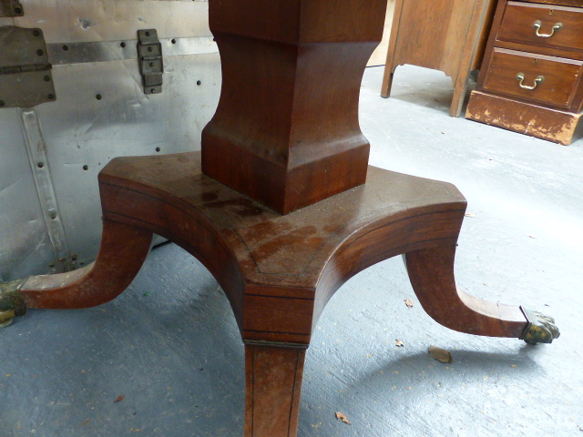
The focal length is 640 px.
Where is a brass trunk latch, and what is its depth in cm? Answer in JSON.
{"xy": [150, 60], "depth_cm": 96.4}
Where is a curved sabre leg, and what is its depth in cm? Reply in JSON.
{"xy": [468, 306], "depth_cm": 89.5}
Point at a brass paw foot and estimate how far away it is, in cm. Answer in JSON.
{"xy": [539, 328], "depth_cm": 92.3}
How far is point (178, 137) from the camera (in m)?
1.063
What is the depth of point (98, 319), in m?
0.945
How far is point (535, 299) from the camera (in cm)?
106.3
